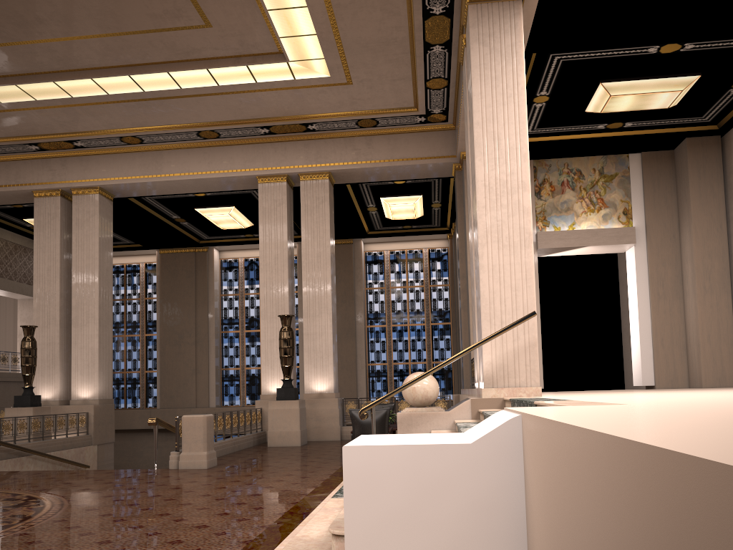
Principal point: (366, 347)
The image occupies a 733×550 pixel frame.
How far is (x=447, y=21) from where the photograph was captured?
10.5 m

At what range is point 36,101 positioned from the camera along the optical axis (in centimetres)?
1314

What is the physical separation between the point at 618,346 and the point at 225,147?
46.5ft

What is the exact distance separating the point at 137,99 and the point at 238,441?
7.42 meters

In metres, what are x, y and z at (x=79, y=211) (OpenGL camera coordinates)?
(-7.15, 3.38, -15.72)

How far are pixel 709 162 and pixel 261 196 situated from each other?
32.9 feet

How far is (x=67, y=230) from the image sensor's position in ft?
52.7

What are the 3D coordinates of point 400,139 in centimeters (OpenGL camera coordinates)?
(80, 488, -1479)

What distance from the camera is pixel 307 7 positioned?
402 inches

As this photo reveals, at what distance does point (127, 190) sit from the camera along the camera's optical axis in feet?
52.6

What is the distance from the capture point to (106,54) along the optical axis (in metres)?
11.6

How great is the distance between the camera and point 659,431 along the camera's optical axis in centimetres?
165

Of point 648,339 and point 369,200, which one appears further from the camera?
point 369,200

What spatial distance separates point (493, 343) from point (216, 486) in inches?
152

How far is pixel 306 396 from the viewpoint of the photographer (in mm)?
14771

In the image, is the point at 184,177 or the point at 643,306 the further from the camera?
the point at 184,177

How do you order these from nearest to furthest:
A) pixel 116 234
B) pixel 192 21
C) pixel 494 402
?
pixel 494 402
pixel 192 21
pixel 116 234

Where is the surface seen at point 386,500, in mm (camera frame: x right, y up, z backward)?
(102, -789, -3256)

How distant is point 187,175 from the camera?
15.3 metres

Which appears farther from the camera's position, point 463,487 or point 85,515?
point 85,515

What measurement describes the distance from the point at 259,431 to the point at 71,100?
318 inches

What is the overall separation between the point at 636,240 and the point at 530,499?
1285 cm

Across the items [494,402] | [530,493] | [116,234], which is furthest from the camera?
[116,234]
